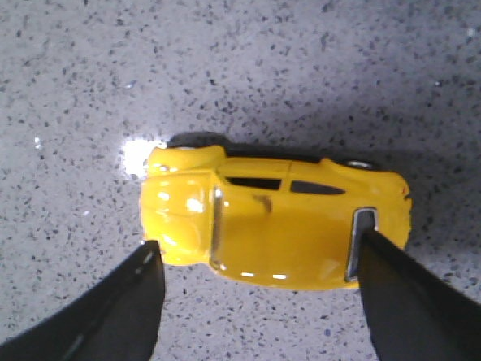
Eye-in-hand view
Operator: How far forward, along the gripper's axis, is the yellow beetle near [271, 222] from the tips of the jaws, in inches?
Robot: Around 0.8 in to go.
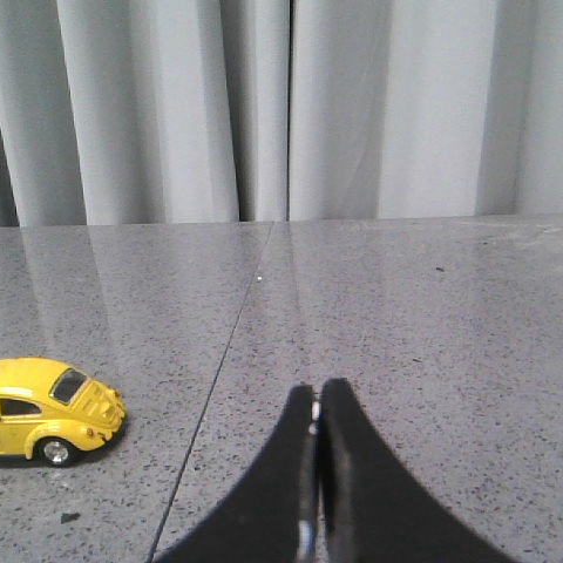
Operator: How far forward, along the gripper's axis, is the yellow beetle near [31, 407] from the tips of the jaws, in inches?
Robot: Around 5.3 in to go.
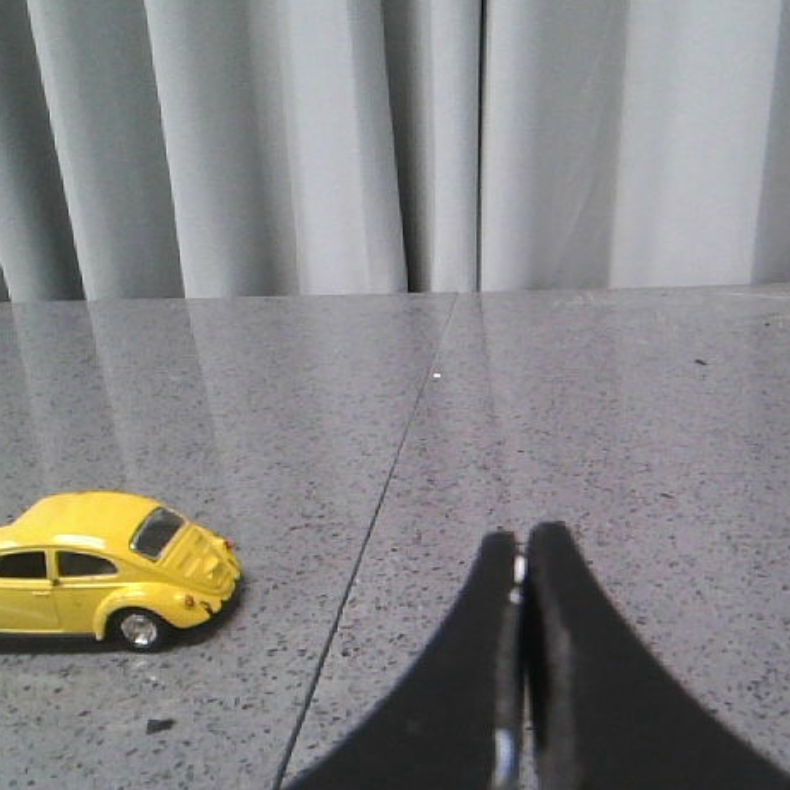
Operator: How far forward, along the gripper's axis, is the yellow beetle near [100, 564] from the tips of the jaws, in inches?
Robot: Around 5.3 in to go.
